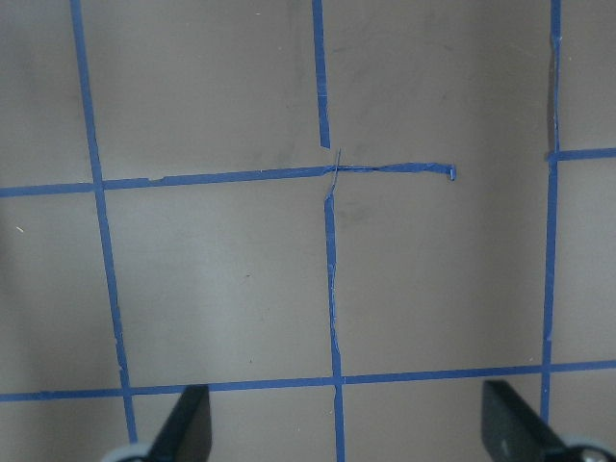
depth reading for pixel x=421, y=61	454 mm
distance camera to pixel x=233, y=36	453 mm
pixel x=444, y=118 observed depth	463 mm
camera-to-pixel x=478, y=112 distance	462 mm
pixel x=199, y=355 z-depth	509 mm
pixel x=310, y=162 depth	472 mm
